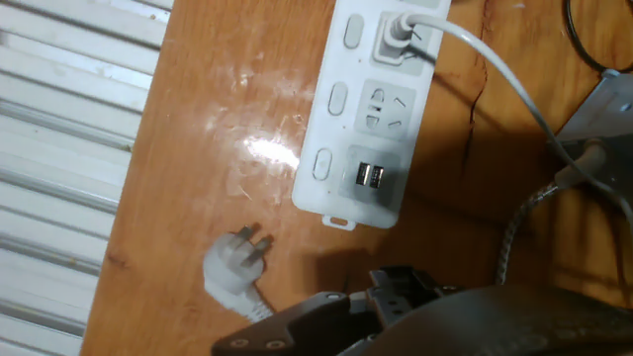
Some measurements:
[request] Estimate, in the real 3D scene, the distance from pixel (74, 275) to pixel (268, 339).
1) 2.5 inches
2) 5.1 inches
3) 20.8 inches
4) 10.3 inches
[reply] 4)
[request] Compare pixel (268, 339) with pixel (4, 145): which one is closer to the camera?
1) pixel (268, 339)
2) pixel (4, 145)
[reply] 1)
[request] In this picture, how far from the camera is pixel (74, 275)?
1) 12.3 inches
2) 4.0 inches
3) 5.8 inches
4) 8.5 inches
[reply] 1)
